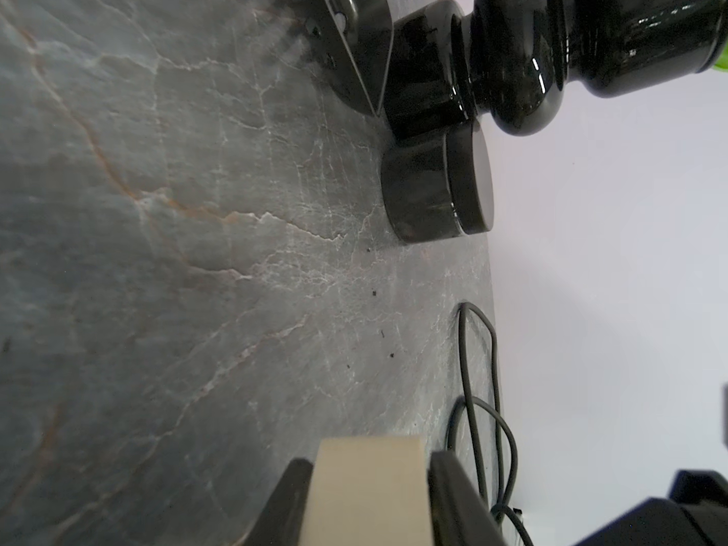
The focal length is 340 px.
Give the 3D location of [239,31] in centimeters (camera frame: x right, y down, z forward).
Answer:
(-4.7, -8.4, 13.0)

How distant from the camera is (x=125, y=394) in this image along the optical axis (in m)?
0.084

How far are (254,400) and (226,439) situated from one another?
0.015 m

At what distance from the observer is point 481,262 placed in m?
0.492

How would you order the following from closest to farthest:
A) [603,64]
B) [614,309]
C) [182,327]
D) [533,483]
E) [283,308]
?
[182,327] → [283,308] → [603,64] → [614,309] → [533,483]

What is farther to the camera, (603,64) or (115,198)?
(603,64)

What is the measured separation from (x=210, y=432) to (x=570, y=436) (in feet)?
2.036

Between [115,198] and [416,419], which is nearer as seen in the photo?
[115,198]

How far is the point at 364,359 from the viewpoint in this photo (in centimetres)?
18.5

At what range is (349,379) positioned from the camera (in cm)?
16.9

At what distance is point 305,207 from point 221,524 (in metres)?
0.111

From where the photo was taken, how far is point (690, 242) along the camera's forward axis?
0.489m

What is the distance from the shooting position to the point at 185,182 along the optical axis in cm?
10.4

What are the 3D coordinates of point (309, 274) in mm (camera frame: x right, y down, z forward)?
(-24, 1, 151)

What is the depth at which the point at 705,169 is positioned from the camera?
1.577 ft

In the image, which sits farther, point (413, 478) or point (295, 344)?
point (295, 344)

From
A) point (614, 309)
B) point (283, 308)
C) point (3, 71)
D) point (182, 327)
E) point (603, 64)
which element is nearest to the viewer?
point (3, 71)

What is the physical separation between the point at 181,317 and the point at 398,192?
15.5 centimetres

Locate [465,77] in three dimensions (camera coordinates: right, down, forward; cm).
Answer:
(6.6, -11.7, 22.4)

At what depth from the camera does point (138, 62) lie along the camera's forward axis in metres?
0.096

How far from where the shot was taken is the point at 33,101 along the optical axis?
0.075 meters

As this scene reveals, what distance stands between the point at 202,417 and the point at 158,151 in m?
0.073

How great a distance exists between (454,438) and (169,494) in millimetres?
248
